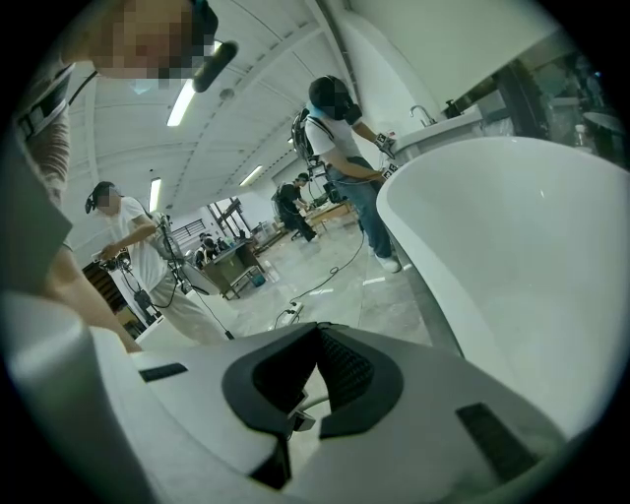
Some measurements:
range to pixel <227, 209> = 403 centimeters
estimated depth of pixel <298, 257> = 251 centimeters
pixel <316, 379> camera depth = 63 centimeters
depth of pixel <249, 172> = 399 centimeters
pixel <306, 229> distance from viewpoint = 299 centimeters
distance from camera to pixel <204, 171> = 299 centimeters
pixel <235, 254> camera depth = 266 centimeters
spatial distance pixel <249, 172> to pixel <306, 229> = 285 centimeters
